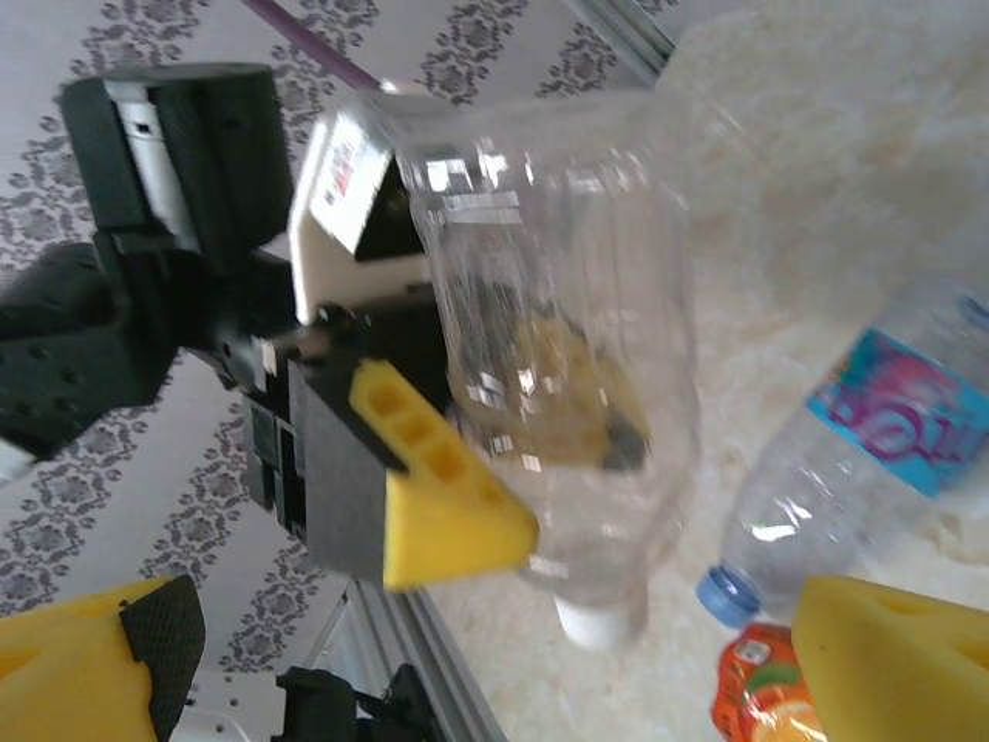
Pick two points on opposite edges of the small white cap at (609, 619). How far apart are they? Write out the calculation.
Real size ≈ 2.7 cm
Edge pixels: (563, 627), (646, 613)
Size in the image = √((646 - 563)² + (627 - 613)²) = 84 px
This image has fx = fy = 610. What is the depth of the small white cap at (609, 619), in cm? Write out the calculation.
Distance from the camera = focal length × real size / size in the image = 610 × 2.7 / 84 = 19.6 cm
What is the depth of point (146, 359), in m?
0.23
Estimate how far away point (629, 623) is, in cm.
18.5
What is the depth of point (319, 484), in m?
0.16
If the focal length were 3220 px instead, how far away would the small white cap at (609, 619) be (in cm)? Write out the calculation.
Distance from the camera = focal length × real size / size in the image = 3220 × 2.7 / 84 = 103.5 cm
